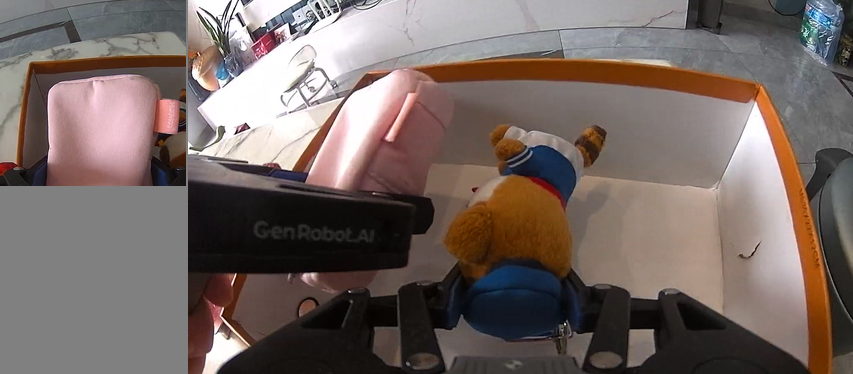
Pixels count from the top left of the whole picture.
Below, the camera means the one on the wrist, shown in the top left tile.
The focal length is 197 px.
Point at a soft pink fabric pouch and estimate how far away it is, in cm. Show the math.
Position in the image: (99, 142)
Endpoints: (49, 144), (152, 150)
Apparent span = √((152 - 49)² + (150 - 144)²) = 103 px
Real span ≈ 6.4 cm
Depth = focal length × real span / apparent span = 197 × 6.4 / 103 = 12.2 cm
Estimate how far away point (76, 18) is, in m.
1.14
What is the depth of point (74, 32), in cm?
105.6
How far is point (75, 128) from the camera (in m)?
0.12
